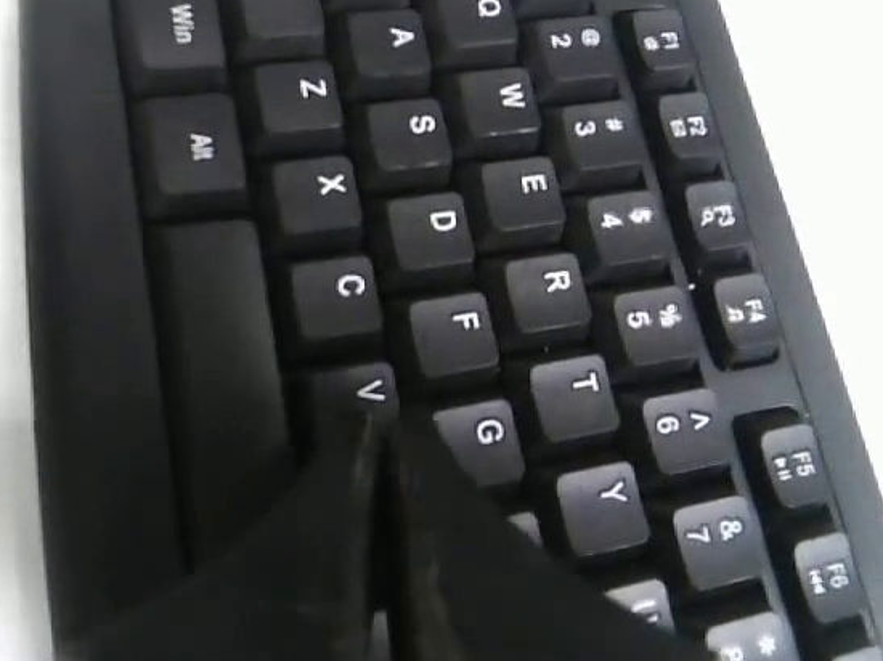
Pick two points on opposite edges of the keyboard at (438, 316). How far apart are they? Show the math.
Real size ≈ 14.6 cm
Opposite edges: (31, 316), (819, 316)
Size in the image = 819 - 31 = 788 px
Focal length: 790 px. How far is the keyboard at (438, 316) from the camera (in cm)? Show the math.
Depth = focal length * real size / size in the image = 790 * 14.6 / 788 = 14.6 cm
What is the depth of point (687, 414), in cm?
14.2
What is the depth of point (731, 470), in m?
0.144
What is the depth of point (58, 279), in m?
0.134
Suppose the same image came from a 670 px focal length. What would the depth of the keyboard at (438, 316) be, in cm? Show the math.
Depth = focal length * real size / size in the image = 670 * 14.6 / 788 = 12.4 cm
